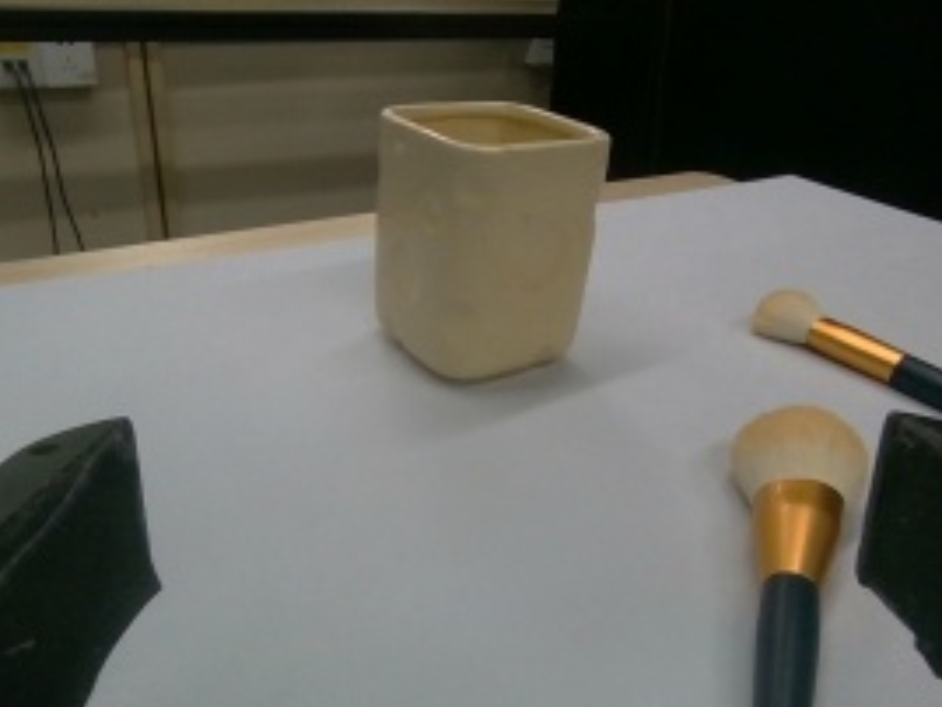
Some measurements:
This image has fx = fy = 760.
- true length of the cup: 136 mm
- the cup width (real): 97 mm
- the cup camera range: 308 mm
- point-to-point distance the cup @ (492, 239)–the large brush @ (793, 554): 160 mm
- larger camera distance the large brush or the wall socket: the wall socket
